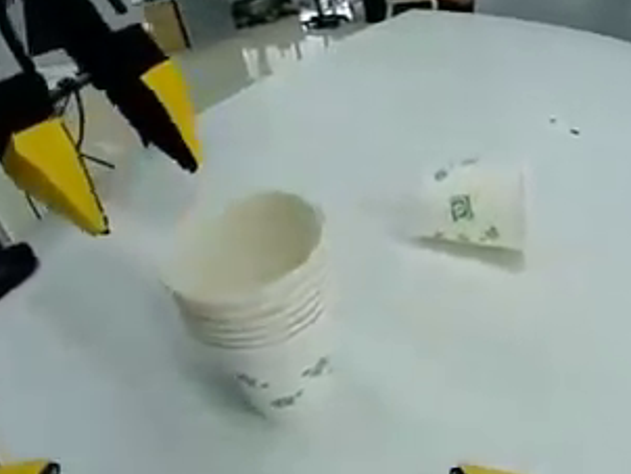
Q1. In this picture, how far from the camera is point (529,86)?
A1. 55.4 cm

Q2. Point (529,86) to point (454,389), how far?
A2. 49.6 cm

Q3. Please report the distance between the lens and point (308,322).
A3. 18.8 cm

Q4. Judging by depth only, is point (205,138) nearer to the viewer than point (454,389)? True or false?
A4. false

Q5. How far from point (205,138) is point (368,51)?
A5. 38.9 cm

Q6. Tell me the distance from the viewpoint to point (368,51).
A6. 77.1 cm

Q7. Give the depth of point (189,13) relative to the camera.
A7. 405.4 cm

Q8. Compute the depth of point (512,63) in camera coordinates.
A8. 63.6 cm

